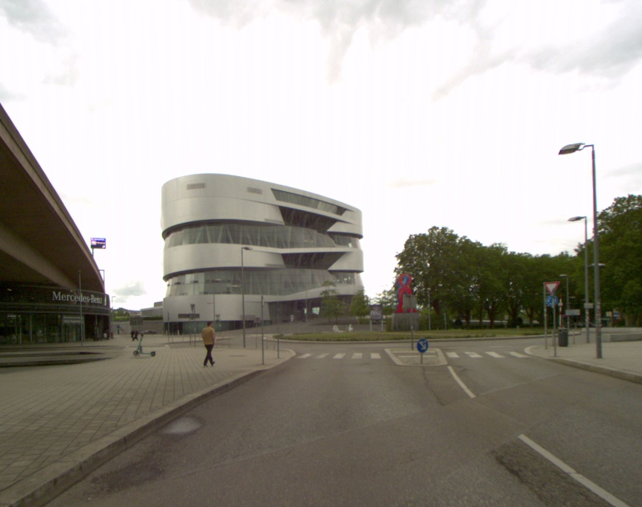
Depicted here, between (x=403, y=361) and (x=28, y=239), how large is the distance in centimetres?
3613

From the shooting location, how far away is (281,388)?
34.1 feet

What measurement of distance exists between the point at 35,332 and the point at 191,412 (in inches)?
2484

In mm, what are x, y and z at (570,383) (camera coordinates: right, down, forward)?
(6008, 3209, 9760)

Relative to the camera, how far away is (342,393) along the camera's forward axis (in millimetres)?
8553

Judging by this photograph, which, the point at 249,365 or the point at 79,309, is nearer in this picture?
the point at 249,365

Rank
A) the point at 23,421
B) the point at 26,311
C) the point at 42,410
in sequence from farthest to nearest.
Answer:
1. the point at 26,311
2. the point at 42,410
3. the point at 23,421

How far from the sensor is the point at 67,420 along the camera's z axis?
5814mm

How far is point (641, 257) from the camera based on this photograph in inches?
2532

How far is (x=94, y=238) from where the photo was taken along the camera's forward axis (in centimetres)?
5737

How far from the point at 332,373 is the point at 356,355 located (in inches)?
301

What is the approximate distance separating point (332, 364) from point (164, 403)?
8849 mm

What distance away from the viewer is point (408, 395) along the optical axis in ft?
26.9

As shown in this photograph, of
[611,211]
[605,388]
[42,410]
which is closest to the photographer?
[42,410]

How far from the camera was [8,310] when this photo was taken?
42222mm

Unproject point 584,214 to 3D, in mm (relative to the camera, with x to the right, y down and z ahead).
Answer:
(17132, -2241, 28657)

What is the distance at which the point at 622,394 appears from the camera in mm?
8173

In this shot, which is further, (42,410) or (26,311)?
(26,311)

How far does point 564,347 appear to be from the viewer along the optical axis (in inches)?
824

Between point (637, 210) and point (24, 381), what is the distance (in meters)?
79.7

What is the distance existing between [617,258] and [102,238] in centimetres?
7754

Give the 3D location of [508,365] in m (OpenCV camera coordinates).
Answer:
(6.55, 4.01, 14.08)

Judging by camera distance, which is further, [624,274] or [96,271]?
[624,274]
